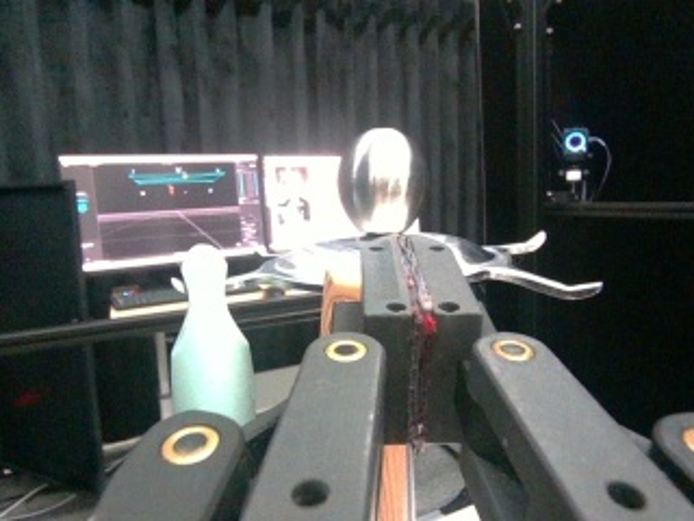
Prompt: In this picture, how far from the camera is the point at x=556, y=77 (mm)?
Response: It's about 1434 millimetres away.

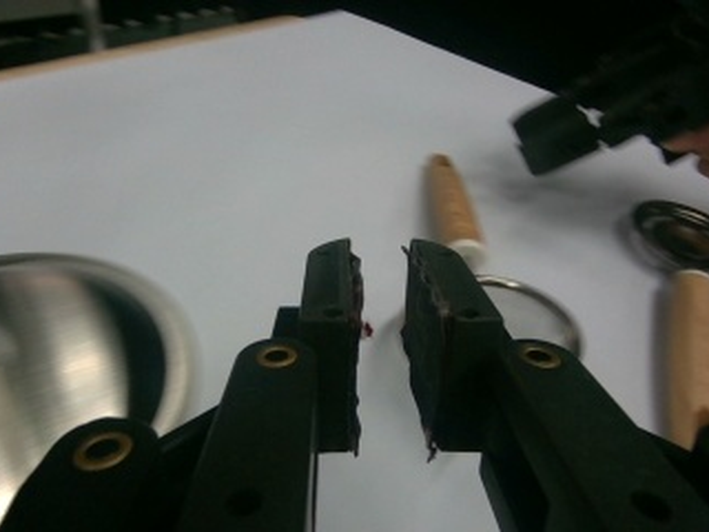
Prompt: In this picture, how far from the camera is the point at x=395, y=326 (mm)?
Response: It's about 224 millimetres away.

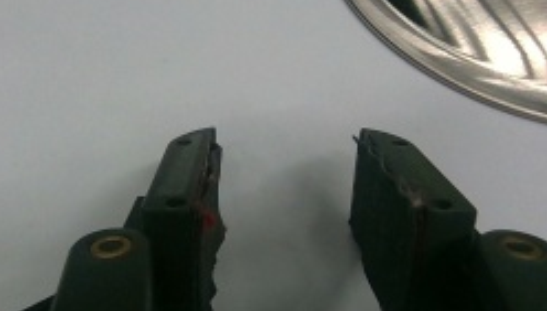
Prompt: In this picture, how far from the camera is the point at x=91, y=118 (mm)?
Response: It's about 125 millimetres away.

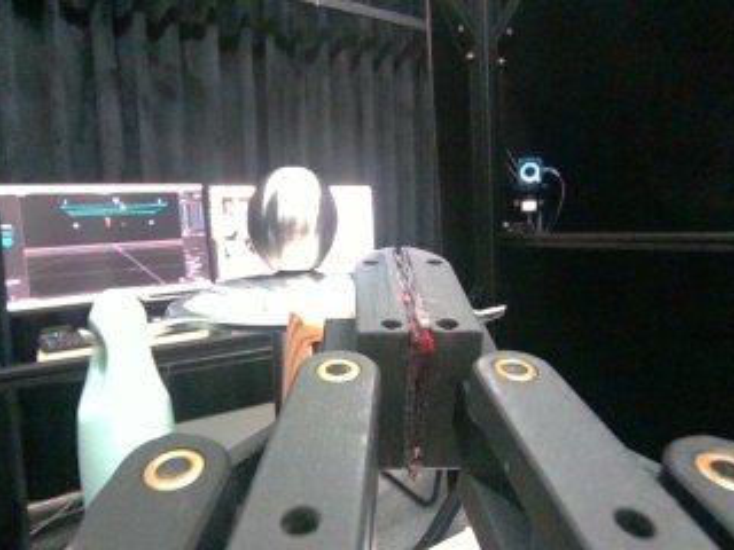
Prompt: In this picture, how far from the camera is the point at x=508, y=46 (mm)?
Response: It's about 1515 millimetres away.

